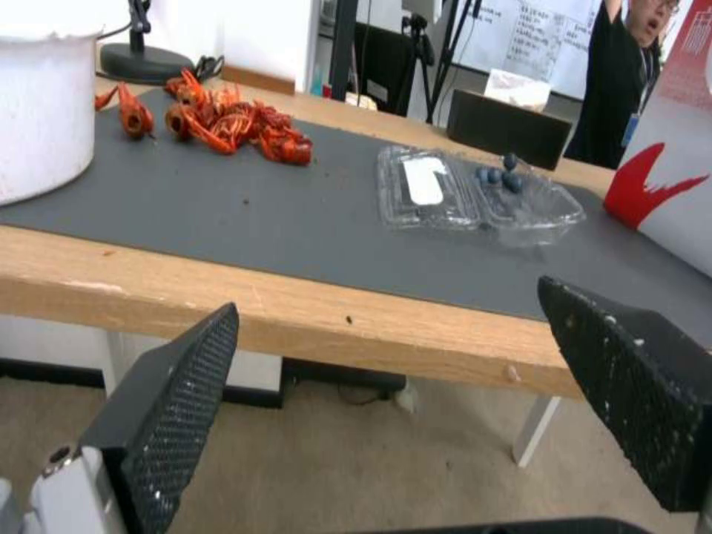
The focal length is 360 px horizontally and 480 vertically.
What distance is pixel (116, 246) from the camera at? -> 24.7 cm
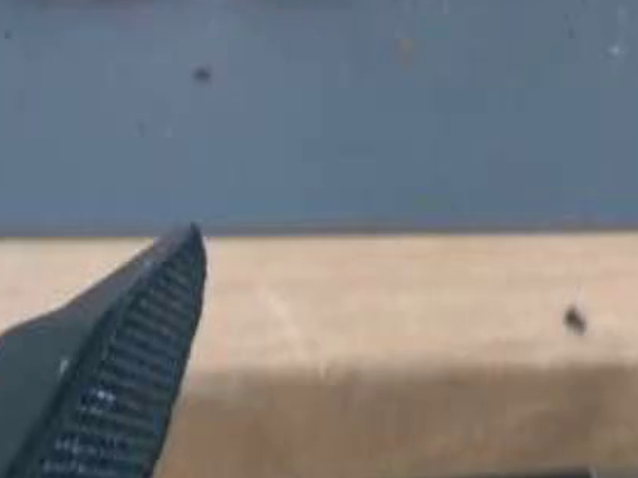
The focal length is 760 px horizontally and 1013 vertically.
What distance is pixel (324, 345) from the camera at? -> 14.9 cm
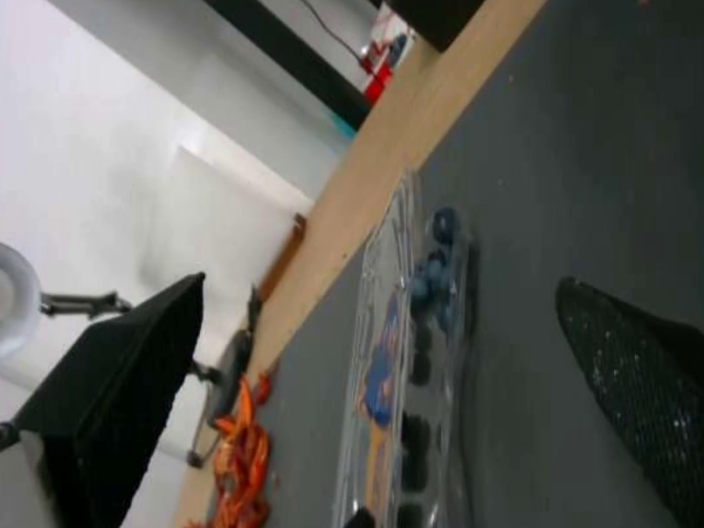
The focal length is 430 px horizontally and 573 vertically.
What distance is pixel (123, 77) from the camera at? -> 66.1 cm
